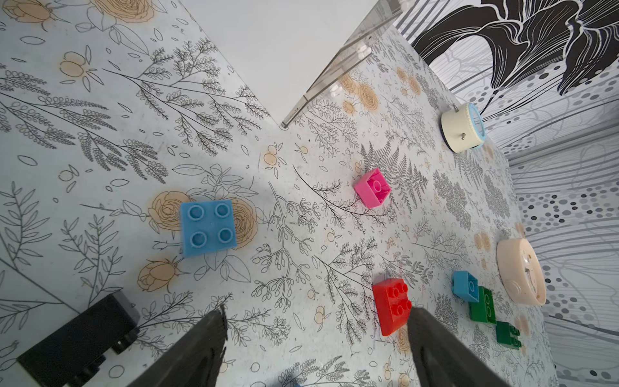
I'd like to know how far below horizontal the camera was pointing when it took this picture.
53°
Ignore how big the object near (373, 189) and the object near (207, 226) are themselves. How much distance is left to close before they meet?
0.143 meters
